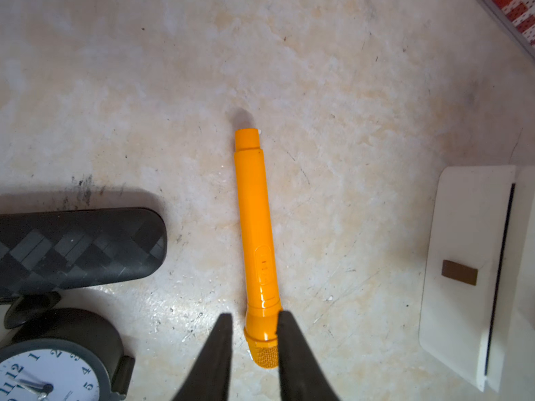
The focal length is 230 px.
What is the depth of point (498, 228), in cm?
27.5
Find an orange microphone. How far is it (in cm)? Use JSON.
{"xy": [254, 221], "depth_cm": 23.2}
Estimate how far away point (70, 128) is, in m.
0.205
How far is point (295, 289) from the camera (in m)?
0.286
